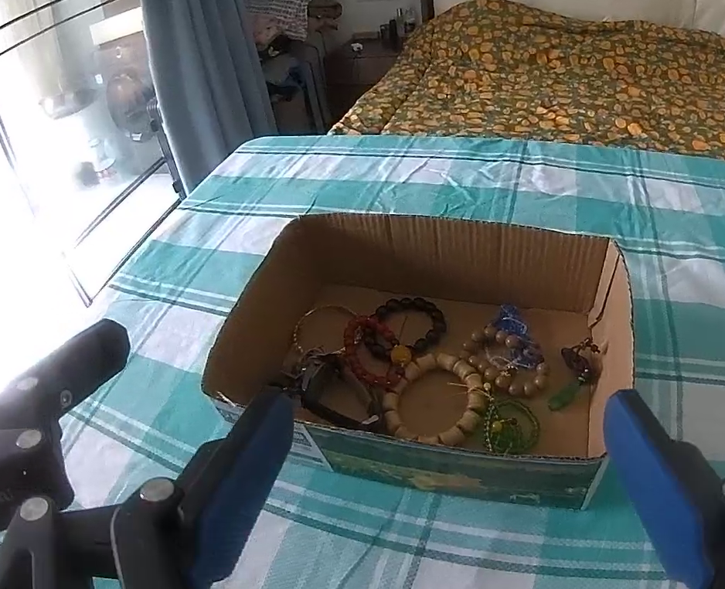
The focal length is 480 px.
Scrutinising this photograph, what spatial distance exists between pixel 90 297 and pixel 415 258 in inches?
69.28

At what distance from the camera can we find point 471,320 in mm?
434

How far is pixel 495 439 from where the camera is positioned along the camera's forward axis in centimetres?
32.9

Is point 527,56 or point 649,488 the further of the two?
point 527,56

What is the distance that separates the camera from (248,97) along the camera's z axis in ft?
6.24

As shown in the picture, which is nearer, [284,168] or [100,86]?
[284,168]

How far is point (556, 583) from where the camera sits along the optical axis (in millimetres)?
254

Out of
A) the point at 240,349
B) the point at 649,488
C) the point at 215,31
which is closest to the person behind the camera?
the point at 649,488

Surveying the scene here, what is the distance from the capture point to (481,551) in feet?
0.93

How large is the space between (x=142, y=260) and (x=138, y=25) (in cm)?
221.1

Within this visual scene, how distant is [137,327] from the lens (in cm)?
51.2

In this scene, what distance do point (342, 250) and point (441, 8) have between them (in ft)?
6.83

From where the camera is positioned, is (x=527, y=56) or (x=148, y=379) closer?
(x=148, y=379)

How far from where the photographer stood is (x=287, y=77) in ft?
6.95

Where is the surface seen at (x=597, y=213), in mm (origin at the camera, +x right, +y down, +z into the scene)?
(281, -96, 516)

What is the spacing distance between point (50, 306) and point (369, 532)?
197.9cm

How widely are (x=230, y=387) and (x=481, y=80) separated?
1.66m

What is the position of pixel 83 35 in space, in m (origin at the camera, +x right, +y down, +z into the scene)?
(-1.826, -1.520, 2.258)

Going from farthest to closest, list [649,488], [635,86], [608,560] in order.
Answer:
1. [635,86]
2. [608,560]
3. [649,488]

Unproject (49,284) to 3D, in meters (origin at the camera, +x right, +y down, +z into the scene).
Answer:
(-1.398, -0.014, 1.774)

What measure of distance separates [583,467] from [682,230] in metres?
0.38

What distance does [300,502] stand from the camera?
33.7cm

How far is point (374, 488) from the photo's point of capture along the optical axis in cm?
33.6
